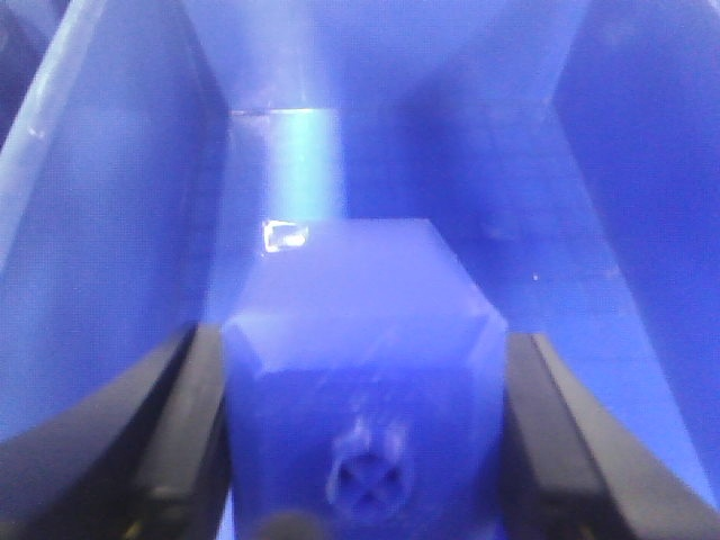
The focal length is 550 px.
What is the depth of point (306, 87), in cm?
47.4
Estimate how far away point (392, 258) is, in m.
0.11
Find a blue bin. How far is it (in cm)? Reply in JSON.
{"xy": [548, 128], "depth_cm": 47.8}
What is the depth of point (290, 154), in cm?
46.3
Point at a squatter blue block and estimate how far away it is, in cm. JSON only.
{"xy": [366, 342], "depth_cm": 8.3}
